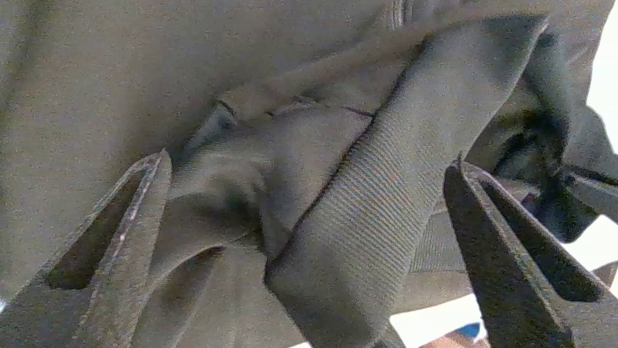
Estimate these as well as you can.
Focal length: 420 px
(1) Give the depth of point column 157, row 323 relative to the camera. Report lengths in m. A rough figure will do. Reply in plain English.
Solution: Along the camera's viewing axis, point column 157, row 323 is 0.20m out.
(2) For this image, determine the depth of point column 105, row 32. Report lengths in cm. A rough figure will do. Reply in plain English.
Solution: Along the camera's viewing axis, point column 105, row 32 is 18cm out.
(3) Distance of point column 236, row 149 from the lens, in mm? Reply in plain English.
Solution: The camera is separated from point column 236, row 149 by 198mm.
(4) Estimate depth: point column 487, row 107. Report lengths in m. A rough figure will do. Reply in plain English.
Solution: Point column 487, row 107 appears at a camera distance of 0.24m.
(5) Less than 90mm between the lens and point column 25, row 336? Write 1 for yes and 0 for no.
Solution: 1
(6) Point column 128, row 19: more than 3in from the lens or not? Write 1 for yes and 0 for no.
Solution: 1
